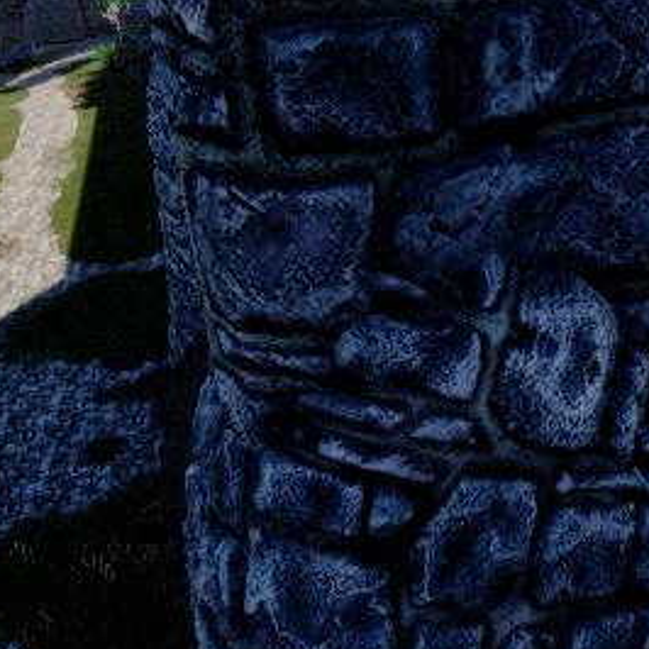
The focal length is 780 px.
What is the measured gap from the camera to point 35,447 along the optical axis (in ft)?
63.6

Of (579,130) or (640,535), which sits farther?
(640,535)

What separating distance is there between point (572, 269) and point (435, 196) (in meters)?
0.60

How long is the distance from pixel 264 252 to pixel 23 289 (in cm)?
2623

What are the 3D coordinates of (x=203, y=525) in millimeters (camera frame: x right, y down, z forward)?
(-573, 970, 3599)

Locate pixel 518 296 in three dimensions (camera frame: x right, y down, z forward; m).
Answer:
(0.66, -0.08, 2.72)

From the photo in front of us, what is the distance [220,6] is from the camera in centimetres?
229

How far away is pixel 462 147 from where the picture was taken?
2.52m

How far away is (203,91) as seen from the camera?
242cm

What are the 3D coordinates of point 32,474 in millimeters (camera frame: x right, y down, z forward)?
(-7045, 3717, 18502)

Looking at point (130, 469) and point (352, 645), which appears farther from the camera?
point (130, 469)

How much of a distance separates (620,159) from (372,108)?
2.83 feet

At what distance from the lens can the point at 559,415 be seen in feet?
8.93

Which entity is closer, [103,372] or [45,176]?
[103,372]

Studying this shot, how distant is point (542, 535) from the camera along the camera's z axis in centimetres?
284

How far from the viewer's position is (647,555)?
3092mm

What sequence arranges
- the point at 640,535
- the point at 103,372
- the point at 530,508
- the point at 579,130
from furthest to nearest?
the point at 103,372 → the point at 640,535 → the point at 530,508 → the point at 579,130

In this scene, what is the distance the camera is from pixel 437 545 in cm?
274

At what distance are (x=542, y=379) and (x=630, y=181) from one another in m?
0.71

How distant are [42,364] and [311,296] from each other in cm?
2185

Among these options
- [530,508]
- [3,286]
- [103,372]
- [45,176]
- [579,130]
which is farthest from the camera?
[45,176]

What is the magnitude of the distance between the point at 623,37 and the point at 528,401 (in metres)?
1.15

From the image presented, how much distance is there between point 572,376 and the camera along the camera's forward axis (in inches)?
107
